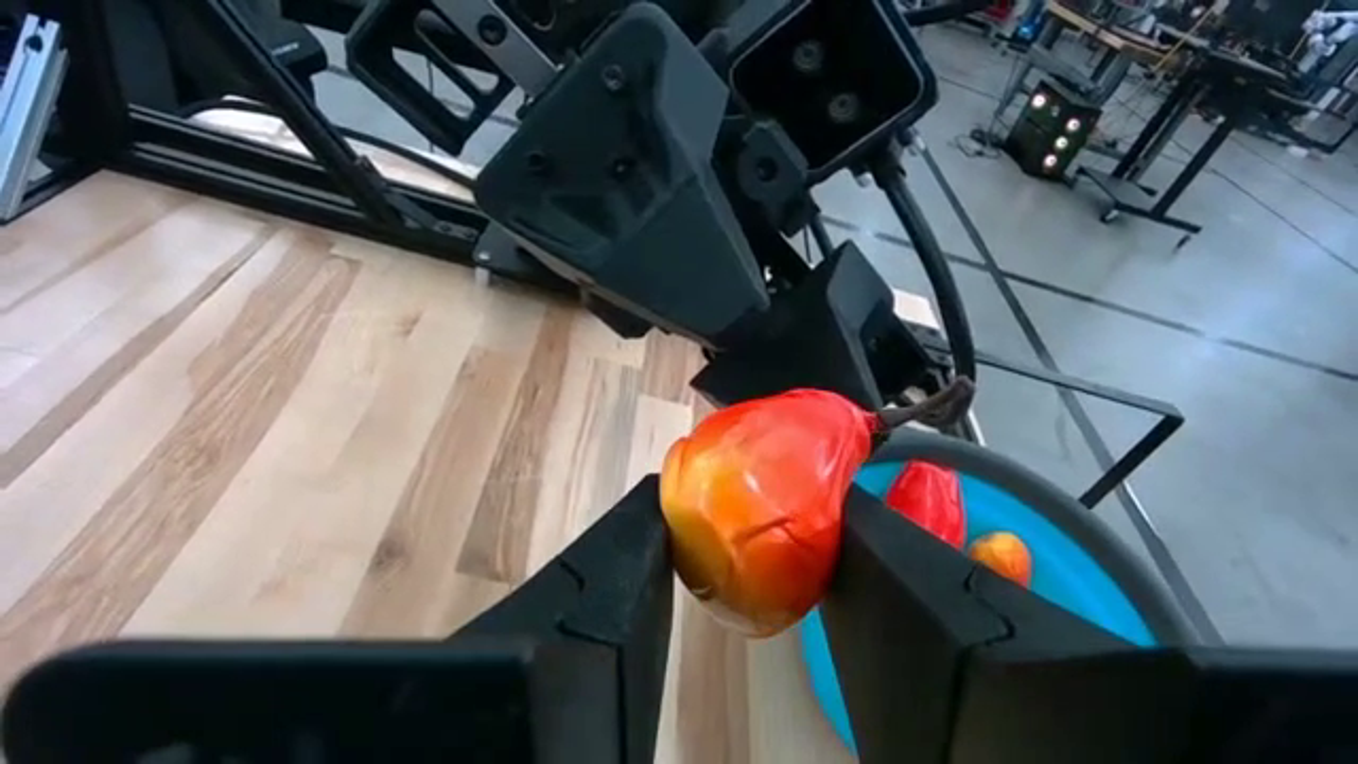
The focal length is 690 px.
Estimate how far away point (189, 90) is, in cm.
60.3
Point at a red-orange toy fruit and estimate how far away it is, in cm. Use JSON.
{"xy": [767, 510], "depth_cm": 8.4}
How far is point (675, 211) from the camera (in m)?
0.130
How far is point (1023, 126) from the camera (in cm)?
427.7
